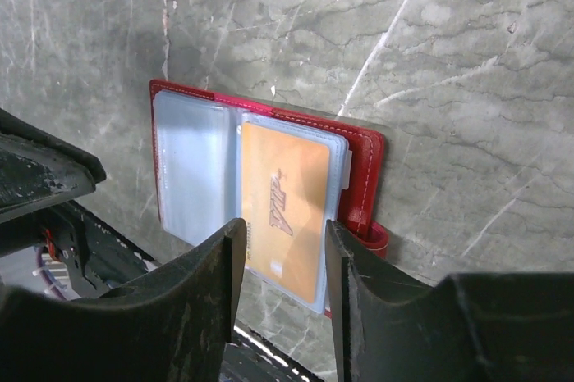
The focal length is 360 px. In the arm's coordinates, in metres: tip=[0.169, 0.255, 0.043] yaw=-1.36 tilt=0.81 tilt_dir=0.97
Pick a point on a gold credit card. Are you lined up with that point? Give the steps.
Gold credit card: pixel (283, 160)
Going straight down, the gripper lands at: (314, 211)
Error right in the image ≈ -0.017 m
Error up in the image ≈ 0.022 m
Image right, in the arm's axes = (cos(yaw), sin(yaw)) = (cos(-1.36), sin(-1.36)) = (0.209, -0.978)
Image up, in the arm's axes = (-sin(yaw), cos(yaw)) = (0.978, 0.209)
Move = error right × image right + error up × image up = -0.017 × (0.209, -0.978) + 0.022 × (0.978, 0.209) = (0.018, 0.021) m
Goal = tip + move = (0.169, 0.255) + (0.018, 0.021) = (0.187, 0.276) m
Length of the move = √(0.018² + 0.021²) = 0.028 m
Lined up (within 0.02 m)? 0.028 ≥ 0.02, so no
